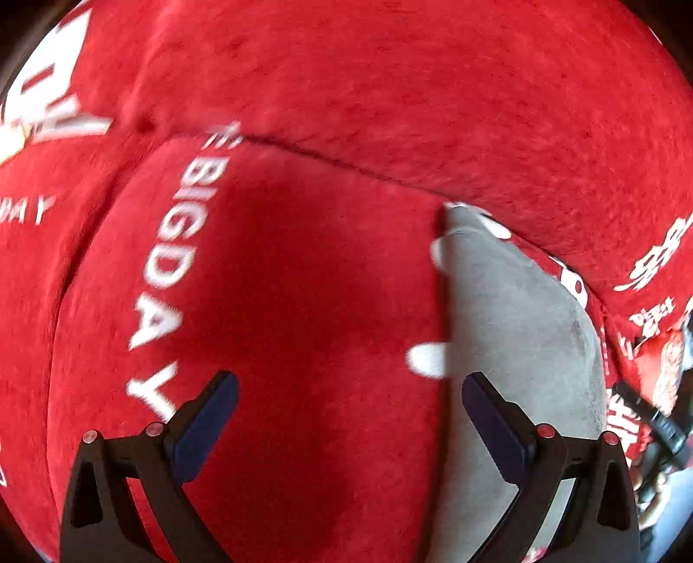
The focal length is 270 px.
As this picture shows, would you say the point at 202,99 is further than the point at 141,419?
Yes

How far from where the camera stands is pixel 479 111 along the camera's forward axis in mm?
121

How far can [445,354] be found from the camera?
0.557 ft

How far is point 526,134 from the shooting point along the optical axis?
0.124 meters

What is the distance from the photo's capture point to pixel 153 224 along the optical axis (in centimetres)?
14.2

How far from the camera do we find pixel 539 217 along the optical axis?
0.191 metres

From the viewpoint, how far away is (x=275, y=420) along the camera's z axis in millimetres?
126

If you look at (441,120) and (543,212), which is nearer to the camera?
(441,120)

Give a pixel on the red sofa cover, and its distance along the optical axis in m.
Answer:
(303,303), 0.154 m

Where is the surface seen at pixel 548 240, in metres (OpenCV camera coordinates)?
(0.211, -0.057, 0.217)

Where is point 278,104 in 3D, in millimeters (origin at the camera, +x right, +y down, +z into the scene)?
(-47, -128, 140)

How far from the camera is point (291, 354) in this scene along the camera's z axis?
0.142 metres

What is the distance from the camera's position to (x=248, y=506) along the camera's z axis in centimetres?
10.1

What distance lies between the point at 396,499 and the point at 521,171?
0.789 ft

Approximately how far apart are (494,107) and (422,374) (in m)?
0.177

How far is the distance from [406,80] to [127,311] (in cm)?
21.3

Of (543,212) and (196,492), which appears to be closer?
(196,492)

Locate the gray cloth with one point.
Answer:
(520, 329)

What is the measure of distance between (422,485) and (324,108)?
0.250m
